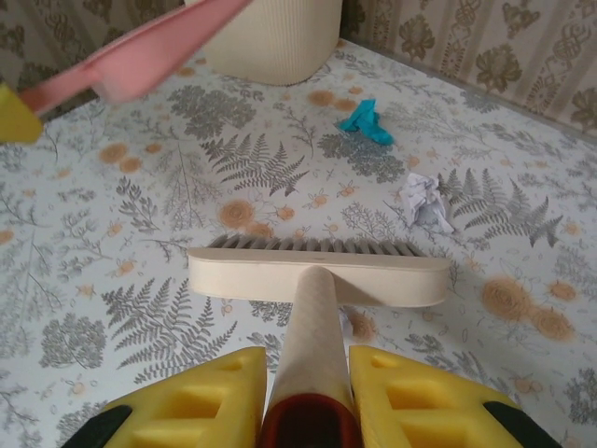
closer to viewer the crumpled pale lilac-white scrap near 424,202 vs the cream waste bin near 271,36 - The crumpled pale lilac-white scrap.
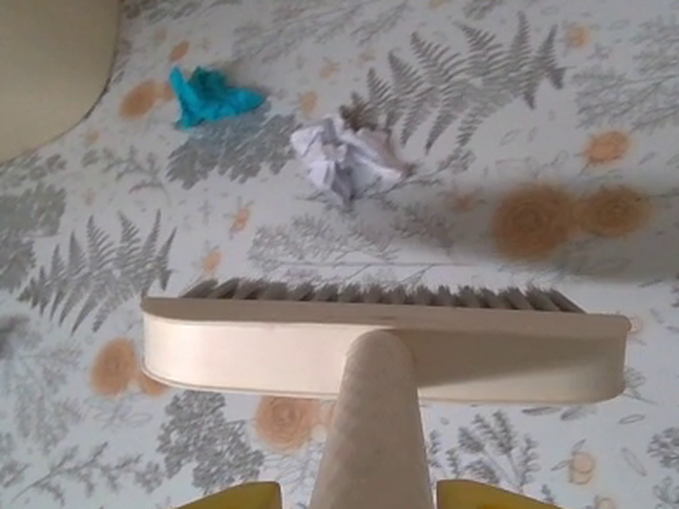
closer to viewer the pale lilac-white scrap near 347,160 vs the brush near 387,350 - The brush.
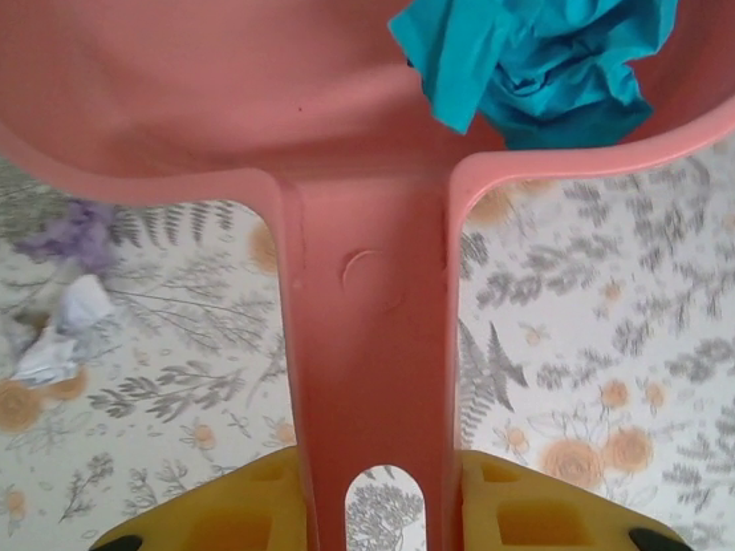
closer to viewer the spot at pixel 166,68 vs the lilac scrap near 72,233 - The spot at pixel 166,68.
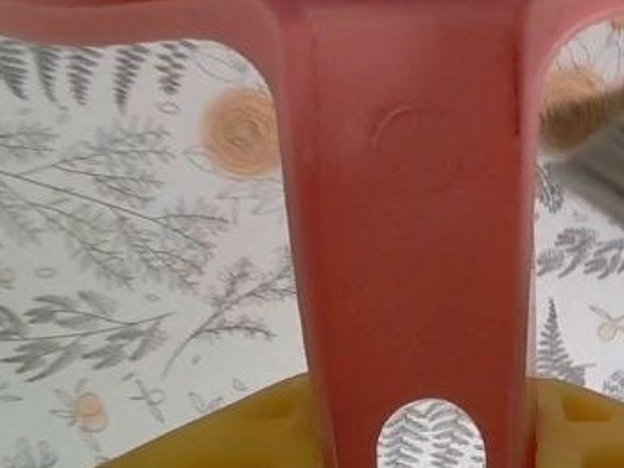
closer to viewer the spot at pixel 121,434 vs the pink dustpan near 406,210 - The pink dustpan near 406,210.
